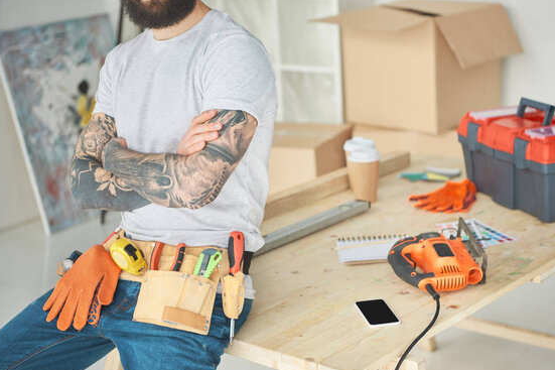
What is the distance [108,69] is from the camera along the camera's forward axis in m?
2.06

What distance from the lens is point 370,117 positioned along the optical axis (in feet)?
13.2

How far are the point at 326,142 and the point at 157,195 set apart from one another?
7.32 feet

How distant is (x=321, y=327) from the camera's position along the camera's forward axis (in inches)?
66.9

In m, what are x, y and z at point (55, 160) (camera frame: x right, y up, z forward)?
(-1.27, 0.14, 4.46)

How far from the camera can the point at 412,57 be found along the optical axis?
3.69 meters

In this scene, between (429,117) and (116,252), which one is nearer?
(116,252)

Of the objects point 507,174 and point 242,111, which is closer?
point 242,111

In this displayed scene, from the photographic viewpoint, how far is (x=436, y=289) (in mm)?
1818

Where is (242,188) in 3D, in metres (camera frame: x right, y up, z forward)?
(-0.08, -0.01, 1.86)

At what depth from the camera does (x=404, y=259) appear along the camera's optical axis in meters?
1.92

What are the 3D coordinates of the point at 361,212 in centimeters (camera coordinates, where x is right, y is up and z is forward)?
(26, -8, 241)

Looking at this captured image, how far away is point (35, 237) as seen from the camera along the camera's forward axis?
14.2ft

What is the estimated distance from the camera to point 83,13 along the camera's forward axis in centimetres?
478

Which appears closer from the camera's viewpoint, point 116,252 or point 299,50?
point 116,252

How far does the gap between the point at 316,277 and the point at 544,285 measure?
1.77 metres

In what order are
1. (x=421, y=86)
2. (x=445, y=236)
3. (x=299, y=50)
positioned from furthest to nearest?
1. (x=299, y=50)
2. (x=421, y=86)
3. (x=445, y=236)

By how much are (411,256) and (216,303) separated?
51cm

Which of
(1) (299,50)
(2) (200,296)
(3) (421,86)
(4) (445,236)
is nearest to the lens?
(2) (200,296)

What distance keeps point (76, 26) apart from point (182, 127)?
10.2 feet

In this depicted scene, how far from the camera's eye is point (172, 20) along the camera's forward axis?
189cm

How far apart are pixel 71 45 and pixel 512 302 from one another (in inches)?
115

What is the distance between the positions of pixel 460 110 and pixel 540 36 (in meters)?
0.54
